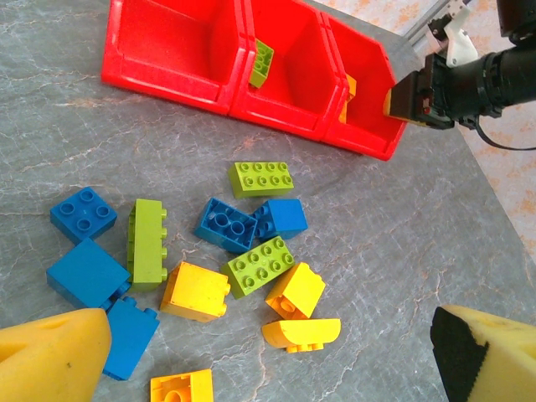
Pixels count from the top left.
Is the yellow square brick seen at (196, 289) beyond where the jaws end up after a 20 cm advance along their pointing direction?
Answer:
No.
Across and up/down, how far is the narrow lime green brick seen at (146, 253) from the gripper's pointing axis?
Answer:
Shift 8.7 cm left and 6.2 cm down.
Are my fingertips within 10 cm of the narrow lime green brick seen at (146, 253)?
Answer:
No.
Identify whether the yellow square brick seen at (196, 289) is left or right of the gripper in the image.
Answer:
Hmm, left.
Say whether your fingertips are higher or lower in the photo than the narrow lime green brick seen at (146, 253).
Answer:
In the photo, the fingertips appear lower than the narrow lime green brick seen at (146, 253).
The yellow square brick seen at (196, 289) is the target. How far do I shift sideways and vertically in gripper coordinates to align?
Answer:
You'd move 5.2 cm left and 9.0 cm down.
